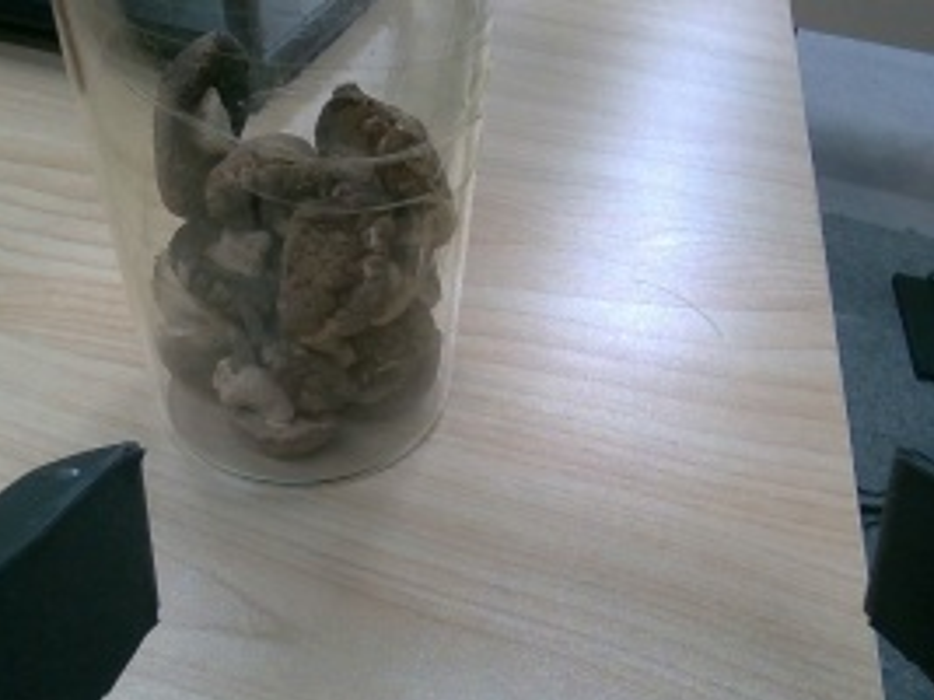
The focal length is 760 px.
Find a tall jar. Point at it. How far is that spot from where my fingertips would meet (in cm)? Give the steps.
Where the fingertips would meet: pixel (505, 478), depth ~ 11.2 cm
Tall jar: pixel (281, 110), depth ~ 10.4 cm
Forward = object depth - fingertip depth = 10.4 - 11.2 = -0.8 cm
Right of the fingertips ~ -3.1 cm
Down from the fingertips ~ -5.1 cm
Straight-line distance = sqrt(forward**2 + right**2 + down**2) = sqrt((-0.8)**2 + (-3.1)**2 + (-5.1)**2) = 6.0 cm
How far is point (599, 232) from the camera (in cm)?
22.6
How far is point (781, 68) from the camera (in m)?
0.332
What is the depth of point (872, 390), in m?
1.210
